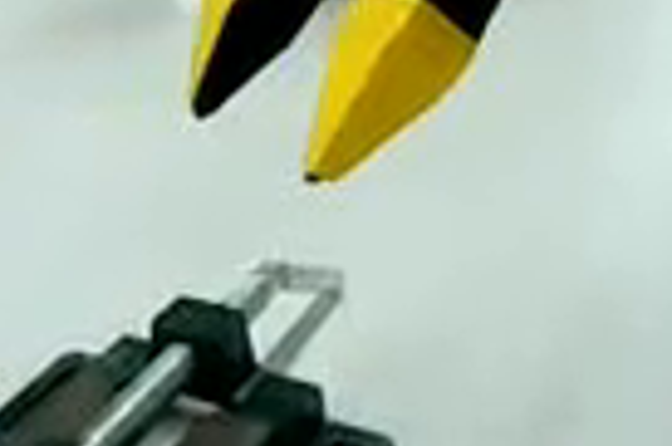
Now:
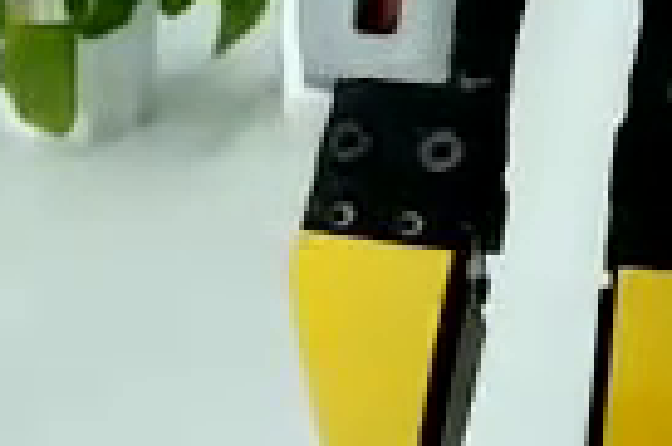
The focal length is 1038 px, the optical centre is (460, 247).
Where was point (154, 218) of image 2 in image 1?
hidden
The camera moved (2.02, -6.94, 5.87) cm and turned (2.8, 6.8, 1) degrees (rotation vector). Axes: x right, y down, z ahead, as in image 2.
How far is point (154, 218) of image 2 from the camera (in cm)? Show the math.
Same point in image 1: hidden, so can't triangulate
Depth ≈ 64.8 cm
